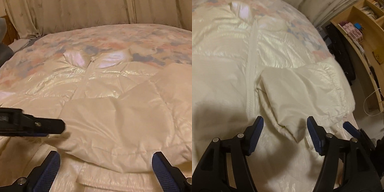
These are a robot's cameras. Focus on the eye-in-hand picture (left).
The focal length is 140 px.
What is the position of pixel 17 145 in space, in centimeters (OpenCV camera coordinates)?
(-17.0, 9.8, 23.4)

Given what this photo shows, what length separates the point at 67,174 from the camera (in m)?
0.180

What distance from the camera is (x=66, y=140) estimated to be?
19.8 centimetres

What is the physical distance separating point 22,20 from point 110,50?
180.7 cm

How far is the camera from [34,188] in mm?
60

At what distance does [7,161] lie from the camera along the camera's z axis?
0.207 meters

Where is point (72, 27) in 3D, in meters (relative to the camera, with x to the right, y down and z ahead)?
(-0.308, -0.889, 1.540)

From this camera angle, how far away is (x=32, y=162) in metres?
0.203

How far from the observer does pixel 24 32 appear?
170.7 cm

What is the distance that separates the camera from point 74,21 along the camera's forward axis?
4.866 feet

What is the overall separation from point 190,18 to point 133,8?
2.068ft

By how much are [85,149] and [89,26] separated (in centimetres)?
159.3

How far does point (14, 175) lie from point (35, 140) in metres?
0.087

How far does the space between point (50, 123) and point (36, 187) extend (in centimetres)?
11.2

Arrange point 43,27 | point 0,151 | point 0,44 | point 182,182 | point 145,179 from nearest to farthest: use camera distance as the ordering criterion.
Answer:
point 182,182, point 145,179, point 0,151, point 0,44, point 43,27

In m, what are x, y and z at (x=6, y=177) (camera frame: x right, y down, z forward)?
(-0.176, 0.147, 0.180)

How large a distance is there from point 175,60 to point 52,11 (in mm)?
1673

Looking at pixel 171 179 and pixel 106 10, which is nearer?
pixel 171 179

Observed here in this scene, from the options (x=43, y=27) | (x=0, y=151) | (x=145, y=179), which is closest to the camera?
(x=145, y=179)

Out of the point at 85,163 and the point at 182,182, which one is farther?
the point at 85,163

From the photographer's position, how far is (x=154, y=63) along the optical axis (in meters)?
0.462

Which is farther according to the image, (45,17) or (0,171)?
(45,17)

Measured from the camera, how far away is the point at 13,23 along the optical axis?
5.140 feet
